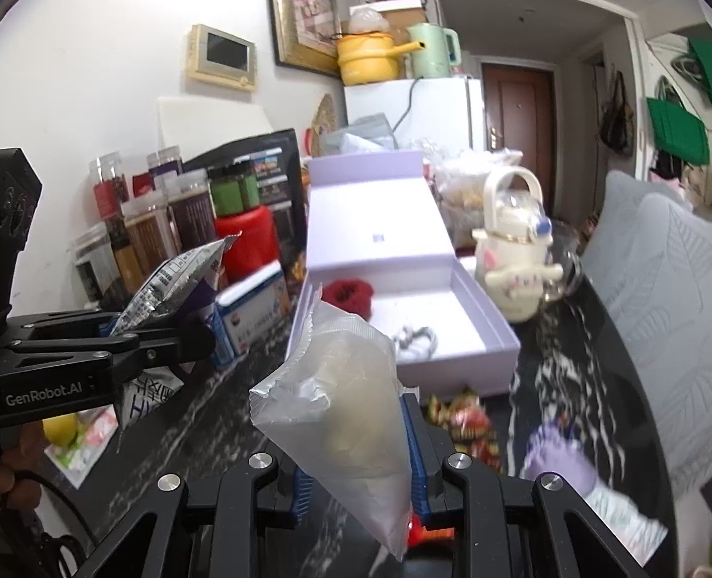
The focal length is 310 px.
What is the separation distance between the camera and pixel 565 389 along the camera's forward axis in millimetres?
263

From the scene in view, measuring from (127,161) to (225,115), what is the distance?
0.28 metres

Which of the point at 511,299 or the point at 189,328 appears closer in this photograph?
the point at 189,328

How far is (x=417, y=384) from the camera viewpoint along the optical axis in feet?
0.88

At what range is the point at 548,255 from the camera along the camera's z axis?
1.069 feet

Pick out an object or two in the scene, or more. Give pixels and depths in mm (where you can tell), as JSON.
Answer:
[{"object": "open lilac box", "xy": [468, 348]}, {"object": "purple pouch", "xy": [561, 454], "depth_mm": 169}]

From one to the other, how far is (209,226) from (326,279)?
0.18 metres

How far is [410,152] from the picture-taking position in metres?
0.55

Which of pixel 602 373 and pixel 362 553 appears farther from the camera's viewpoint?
pixel 602 373

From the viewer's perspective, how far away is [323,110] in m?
0.72

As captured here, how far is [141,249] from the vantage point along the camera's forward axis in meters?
0.31

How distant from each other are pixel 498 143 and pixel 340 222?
3670mm

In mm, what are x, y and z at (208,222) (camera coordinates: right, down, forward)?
(-193, -91, 371)

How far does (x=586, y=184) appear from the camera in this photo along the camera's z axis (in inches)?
94.61

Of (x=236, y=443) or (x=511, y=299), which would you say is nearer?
(x=236, y=443)

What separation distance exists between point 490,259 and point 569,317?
169mm

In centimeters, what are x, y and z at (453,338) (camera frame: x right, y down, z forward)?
(11.9, 5.9, 36.0)

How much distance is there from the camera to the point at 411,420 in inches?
3.71
